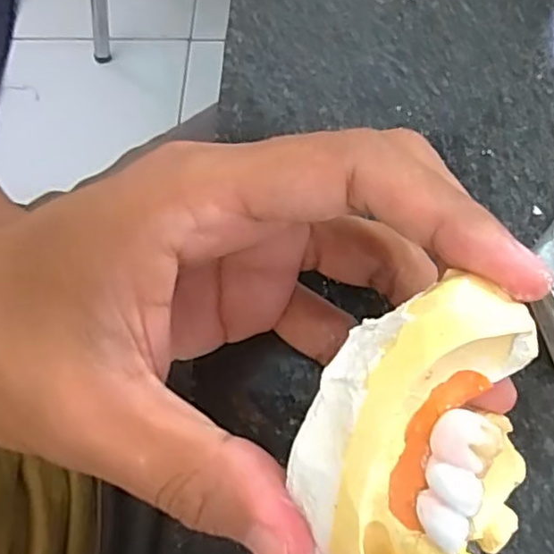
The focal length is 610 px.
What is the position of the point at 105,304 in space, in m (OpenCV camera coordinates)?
(-0.035, 0.005, 0.143)

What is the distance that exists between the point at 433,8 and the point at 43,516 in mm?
317

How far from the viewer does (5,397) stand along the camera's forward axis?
147 mm

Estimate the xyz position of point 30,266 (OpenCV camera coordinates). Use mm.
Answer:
(-54, -4, 152)

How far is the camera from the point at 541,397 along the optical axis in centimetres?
18.0

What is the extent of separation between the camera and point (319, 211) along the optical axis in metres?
0.13

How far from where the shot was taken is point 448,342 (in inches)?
4.38

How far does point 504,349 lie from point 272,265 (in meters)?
0.07

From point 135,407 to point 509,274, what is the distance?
0.271ft

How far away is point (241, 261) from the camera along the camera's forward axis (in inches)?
6.60

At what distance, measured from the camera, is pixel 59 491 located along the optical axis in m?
0.37

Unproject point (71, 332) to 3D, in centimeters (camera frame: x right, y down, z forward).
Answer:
(-4.2, 1.1, 14.5)

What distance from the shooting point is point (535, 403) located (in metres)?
0.18

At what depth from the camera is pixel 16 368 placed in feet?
0.48

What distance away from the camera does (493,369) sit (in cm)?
11.4
